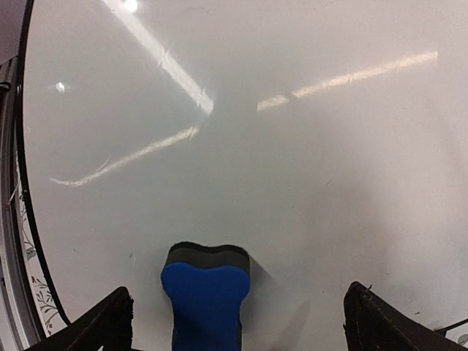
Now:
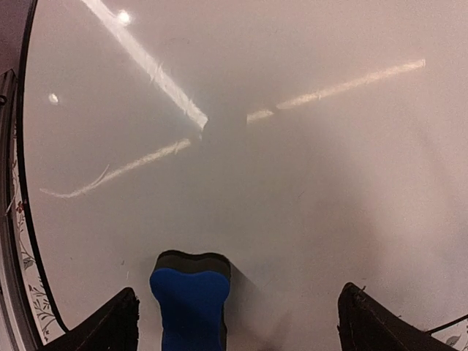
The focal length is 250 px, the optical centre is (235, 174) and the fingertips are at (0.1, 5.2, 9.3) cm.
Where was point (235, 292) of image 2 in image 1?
[253, 288]
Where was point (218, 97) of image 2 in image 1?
[228, 84]
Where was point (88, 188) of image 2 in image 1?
[93, 175]
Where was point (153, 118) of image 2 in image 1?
[161, 104]
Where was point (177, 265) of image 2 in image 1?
[191, 258]
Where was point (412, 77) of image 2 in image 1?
[426, 67]
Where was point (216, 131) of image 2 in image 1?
[226, 119]
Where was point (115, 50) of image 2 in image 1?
[121, 36]
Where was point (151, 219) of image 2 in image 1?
[162, 208]
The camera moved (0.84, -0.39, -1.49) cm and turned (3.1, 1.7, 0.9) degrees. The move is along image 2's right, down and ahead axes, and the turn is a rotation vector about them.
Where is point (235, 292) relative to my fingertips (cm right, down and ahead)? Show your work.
Match in image 1: (253, 288)
Lens distortion: too large to triangulate
Depth: about 13.0 cm
Right of the camera: about 0.0 cm
Down from the camera: about 6.7 cm
From the fingertips = (right, down, depth) - fingertips = (0.0, 6.7, 13.0) - (0.1, 5.2, 9.3) = (-0.1, 1.5, 3.7) cm
Between the fingers? no
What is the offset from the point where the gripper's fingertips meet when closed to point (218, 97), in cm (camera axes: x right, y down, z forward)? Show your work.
Match in image 1: (228, 84)
Lens distortion: too large to triangulate
Depth: about 10.8 cm
Right of the camera = (x - centre x) * depth / focal length = (218 - 235) * 10.8 / 250 = -0.7 cm
Down from the camera = (y - centre y) * depth / focal length = (97 - 174) * 10.8 / 250 = -3.3 cm
From the fingertips = (right, down, depth) - fingertips = (-0.7, -3.3, 10.8) - (0.1, 5.2, 9.3) = (-0.8, -8.5, 1.5) cm
Between the fingers? no
